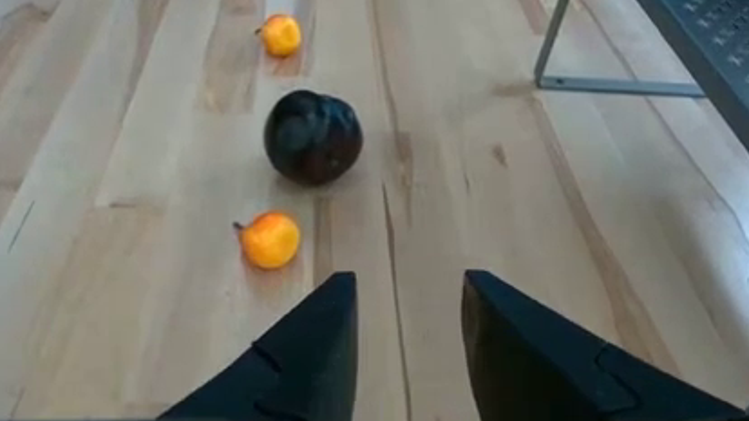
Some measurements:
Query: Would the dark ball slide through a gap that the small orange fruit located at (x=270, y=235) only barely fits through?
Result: no
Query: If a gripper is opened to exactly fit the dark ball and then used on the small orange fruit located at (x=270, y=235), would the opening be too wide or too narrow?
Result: too wide
